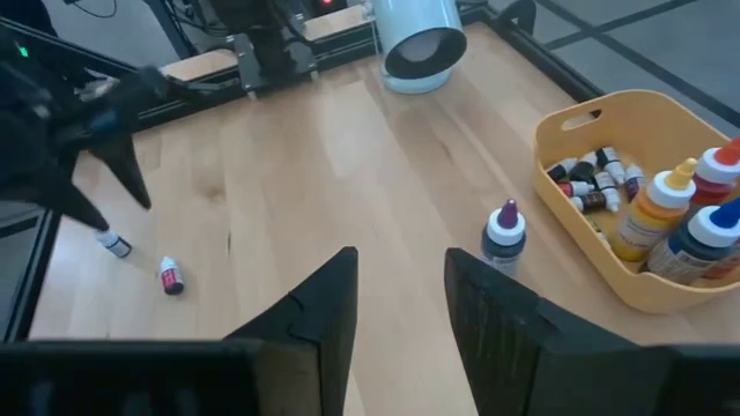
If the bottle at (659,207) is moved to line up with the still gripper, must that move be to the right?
Nope.
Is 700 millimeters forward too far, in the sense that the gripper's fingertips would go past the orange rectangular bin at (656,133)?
Yep.
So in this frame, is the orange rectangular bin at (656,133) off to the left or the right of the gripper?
Right.
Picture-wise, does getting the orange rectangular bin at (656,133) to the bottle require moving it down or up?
Down.
